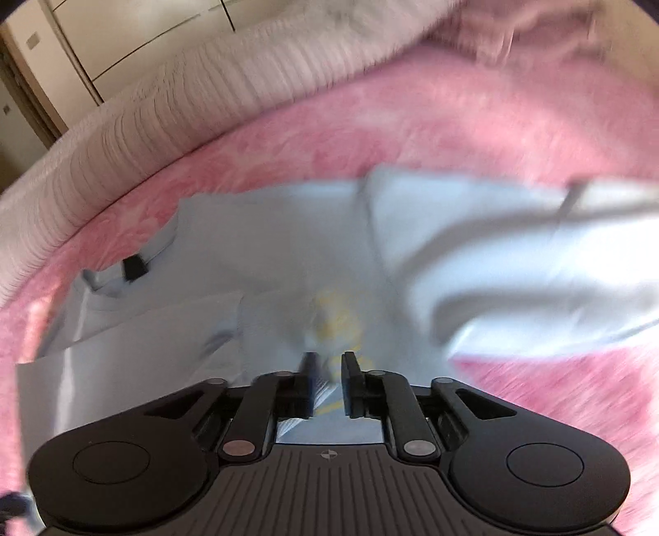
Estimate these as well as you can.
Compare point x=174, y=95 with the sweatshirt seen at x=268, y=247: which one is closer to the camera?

The sweatshirt seen at x=268, y=247.

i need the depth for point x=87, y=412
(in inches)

8.3 inches.

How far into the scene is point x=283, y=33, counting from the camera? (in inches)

14.3 inches.

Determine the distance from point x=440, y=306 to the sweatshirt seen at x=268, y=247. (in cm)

15.5 centimeters.

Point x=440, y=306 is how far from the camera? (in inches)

7.5 inches.

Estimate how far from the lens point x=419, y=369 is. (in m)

0.169 meters.

